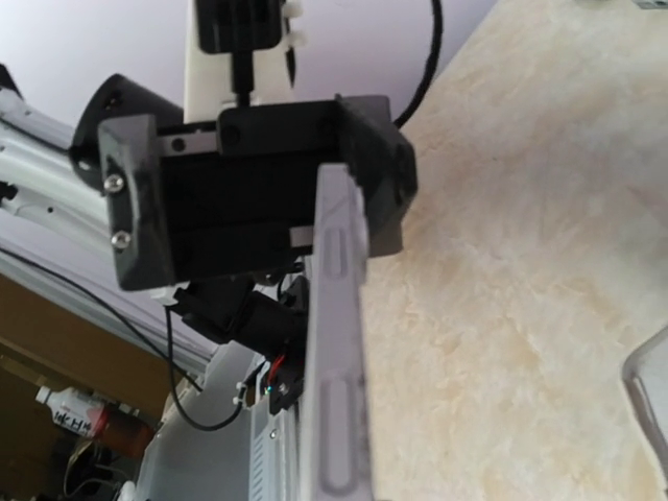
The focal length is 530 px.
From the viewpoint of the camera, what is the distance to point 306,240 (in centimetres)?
22.3

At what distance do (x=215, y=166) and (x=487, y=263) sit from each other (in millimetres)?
229

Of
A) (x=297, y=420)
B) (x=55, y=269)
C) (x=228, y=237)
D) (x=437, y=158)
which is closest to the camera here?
(x=228, y=237)

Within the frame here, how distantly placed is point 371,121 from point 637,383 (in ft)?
0.567

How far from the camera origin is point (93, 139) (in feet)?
0.905

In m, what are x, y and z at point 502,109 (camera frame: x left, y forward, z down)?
(-0.160, 0.468, -0.130)

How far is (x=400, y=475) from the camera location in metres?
0.334

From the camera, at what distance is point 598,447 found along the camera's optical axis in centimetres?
22.4

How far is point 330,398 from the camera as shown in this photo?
0.204 ft

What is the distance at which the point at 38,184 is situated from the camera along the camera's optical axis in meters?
0.364

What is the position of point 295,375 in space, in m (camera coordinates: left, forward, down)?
(0.033, 0.532, 0.126)

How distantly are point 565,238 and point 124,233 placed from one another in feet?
0.843

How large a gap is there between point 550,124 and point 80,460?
10.922 feet

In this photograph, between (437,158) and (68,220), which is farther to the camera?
(437,158)

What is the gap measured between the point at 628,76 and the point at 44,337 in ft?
5.575

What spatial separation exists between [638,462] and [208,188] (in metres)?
0.219

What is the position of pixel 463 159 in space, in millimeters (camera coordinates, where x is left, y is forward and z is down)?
(-126, 486, -86)

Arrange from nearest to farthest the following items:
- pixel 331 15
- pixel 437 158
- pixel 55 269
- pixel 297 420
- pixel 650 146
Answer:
1. pixel 650 146
2. pixel 297 420
3. pixel 437 158
4. pixel 331 15
5. pixel 55 269

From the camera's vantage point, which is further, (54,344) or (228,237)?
(54,344)

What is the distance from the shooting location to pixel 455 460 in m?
0.299

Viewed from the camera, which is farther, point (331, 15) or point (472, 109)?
point (331, 15)

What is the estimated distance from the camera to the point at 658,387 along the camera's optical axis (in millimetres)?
212

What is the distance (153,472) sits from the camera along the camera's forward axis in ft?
2.714
